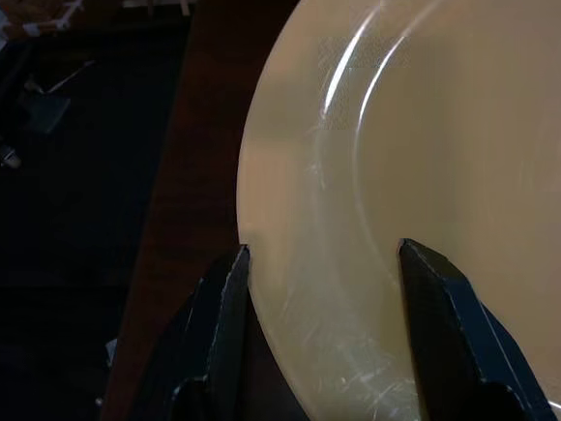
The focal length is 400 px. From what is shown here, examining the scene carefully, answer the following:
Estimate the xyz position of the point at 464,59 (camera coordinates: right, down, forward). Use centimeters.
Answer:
(5.7, -4.6, 11.9)

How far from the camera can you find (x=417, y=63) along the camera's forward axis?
0.122 metres

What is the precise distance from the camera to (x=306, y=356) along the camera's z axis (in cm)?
9.6

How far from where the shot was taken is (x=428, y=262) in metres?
0.092

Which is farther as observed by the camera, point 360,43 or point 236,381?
point 360,43

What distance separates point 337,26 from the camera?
0.405 ft

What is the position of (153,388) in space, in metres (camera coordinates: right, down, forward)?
(-0.022, 0.031, 0.069)

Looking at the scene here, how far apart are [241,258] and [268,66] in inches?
2.44

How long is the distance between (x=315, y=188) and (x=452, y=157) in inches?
1.58

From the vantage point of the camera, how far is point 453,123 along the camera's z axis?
0.115 meters

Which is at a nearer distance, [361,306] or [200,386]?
[200,386]

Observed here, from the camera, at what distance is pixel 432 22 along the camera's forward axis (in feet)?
0.404

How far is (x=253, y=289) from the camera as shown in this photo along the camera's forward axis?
0.334 feet

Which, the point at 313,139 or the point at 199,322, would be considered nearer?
the point at 199,322

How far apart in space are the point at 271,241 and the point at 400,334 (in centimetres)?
4.1

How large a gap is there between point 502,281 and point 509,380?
0.131 feet

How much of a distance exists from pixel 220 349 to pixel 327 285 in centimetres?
3.9

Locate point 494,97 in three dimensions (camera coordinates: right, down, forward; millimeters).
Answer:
(63, -33, 114)

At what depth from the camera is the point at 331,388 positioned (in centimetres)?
9.2

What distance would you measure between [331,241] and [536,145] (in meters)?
0.063

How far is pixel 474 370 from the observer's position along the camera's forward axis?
0.222ft
